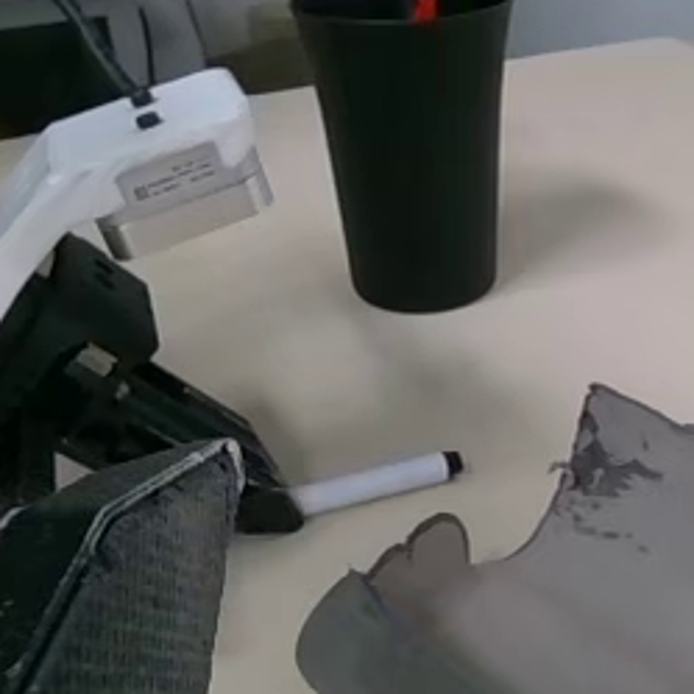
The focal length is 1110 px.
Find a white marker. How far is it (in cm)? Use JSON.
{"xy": [436, 469], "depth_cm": 33.8}
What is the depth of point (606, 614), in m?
0.286
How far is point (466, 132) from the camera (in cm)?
40.9
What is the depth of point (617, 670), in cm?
26.9
